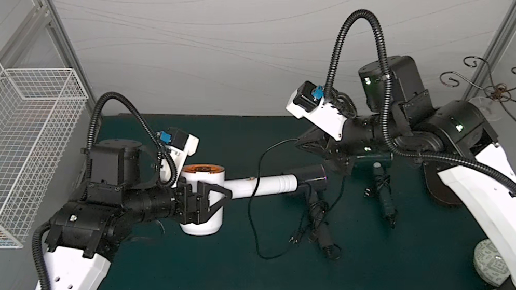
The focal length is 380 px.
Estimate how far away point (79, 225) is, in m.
0.47
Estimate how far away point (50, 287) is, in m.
0.43
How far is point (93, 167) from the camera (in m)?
0.51
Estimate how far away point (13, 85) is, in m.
0.80
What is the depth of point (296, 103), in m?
0.54
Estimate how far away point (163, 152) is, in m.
0.59
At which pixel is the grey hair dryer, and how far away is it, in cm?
(317, 206), 97.8 cm
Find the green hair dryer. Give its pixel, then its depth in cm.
(391, 207), 99.2 cm
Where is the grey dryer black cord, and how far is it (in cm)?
(293, 238), 95.5 cm
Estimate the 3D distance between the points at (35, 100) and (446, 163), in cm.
82.2
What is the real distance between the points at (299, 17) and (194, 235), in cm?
66.0
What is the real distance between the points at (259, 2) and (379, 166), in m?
0.55
